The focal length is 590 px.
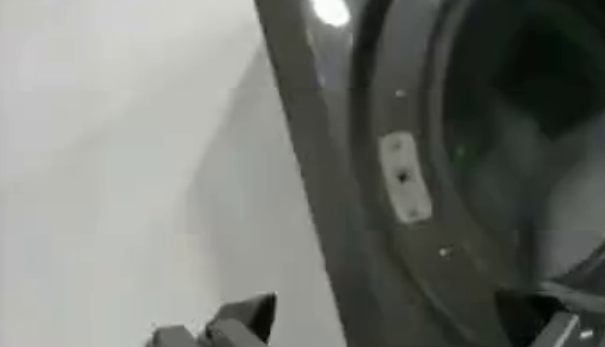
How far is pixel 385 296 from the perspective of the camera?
0.520 meters

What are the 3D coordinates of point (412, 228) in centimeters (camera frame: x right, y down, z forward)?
(9.8, 4.8, 51.7)

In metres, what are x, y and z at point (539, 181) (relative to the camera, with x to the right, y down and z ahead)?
(0.228, 0.008, 0.547)

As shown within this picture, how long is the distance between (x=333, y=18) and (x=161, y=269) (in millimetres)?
808

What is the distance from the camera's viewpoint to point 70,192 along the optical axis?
120.3cm

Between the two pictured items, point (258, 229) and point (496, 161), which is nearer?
point (496, 161)

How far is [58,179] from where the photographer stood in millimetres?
1204

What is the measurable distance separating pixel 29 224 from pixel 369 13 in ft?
3.096

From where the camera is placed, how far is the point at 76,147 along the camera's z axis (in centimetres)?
120.2

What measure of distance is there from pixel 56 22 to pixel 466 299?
1021mm

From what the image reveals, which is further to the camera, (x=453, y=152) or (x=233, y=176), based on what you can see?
(x=233, y=176)

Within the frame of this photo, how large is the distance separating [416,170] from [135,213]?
0.806m

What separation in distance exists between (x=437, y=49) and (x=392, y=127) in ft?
0.262

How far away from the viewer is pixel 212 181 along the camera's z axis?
1189mm

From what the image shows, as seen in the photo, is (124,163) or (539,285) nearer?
(539,285)

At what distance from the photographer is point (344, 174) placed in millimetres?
521

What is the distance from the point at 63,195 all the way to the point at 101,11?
1.214ft

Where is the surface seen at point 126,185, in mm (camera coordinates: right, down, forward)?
(-341, 23, 1197)

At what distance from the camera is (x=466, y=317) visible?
509mm

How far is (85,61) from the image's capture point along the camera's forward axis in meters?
1.202

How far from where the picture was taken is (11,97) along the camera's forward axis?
1210mm
